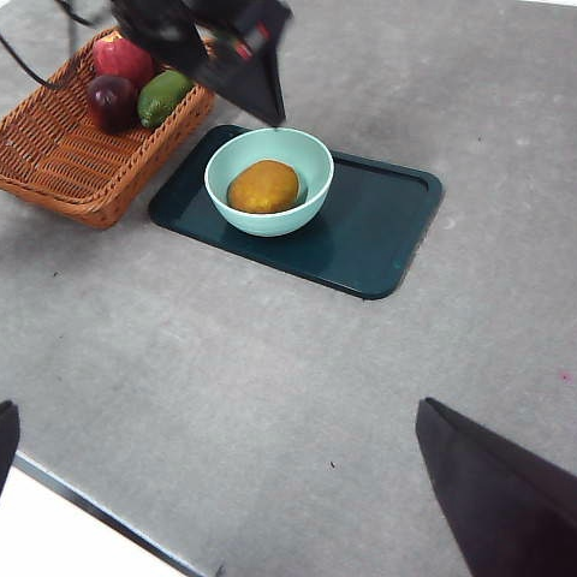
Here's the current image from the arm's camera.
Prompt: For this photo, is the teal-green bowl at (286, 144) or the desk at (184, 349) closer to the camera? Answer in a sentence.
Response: It looks like the desk is nearer.

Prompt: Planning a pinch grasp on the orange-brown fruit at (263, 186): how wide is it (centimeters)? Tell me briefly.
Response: Just about 6.7 centimetres.

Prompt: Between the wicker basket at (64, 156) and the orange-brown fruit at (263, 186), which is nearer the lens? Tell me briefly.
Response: Looks like the orange-brown fruit.

